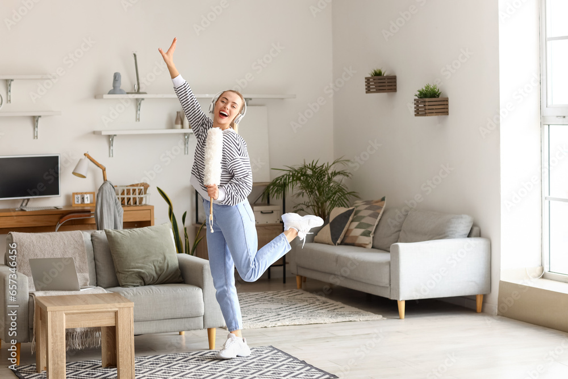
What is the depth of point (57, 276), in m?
3.902
